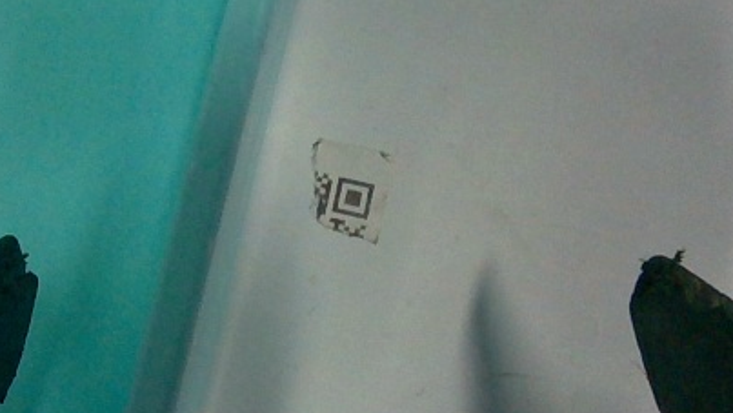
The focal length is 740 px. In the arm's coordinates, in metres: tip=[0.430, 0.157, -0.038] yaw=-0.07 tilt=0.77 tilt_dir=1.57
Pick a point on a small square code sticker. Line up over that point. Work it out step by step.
Small square code sticker: at (351, 190)
Where the gripper would land: (329, 274)
Offset right in the picture ≈ 0.005 m
Offset up in the picture ≈ 0.018 m
Picture right, in the arm's axes = (cos(yaw), sin(yaw)) = (cos(-0.07), sin(-0.07)) = (0.998, -0.070)
Picture up, in the arm's axes = (-sin(yaw), cos(yaw)) = (0.070, 0.998)
Move = offset right × picture right + offset up × picture up = 0.005 × (0.998, -0.070) + 0.018 × (0.070, 0.998) = (0.006, 0.018) m
Target = tip + move = (0.430, 0.157) + (0.006, 0.018) = (0.436, 0.175) m
Length of the move = √(0.006² + 0.018²) = 0.019 m
Already lined up (within 0.02 m)? 0.019 < 0.02, so yes
